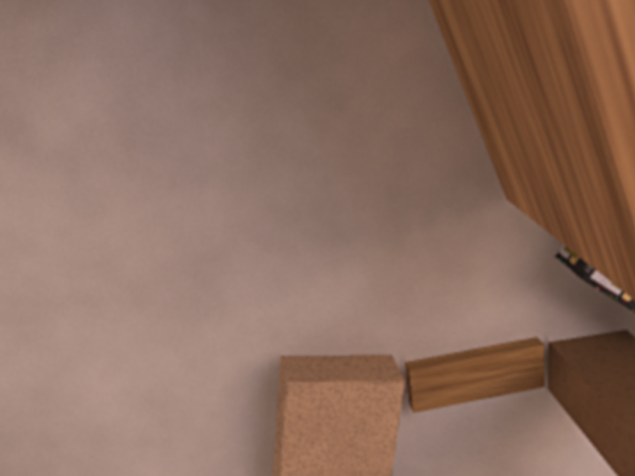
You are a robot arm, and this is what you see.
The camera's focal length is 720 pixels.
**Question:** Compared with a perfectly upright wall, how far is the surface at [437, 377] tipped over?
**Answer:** 90°

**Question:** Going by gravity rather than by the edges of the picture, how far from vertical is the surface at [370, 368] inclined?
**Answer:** 0°

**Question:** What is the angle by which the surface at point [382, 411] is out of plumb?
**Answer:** 90°

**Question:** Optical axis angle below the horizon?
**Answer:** 68°

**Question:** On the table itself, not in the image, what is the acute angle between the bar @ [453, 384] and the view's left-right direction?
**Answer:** 8°

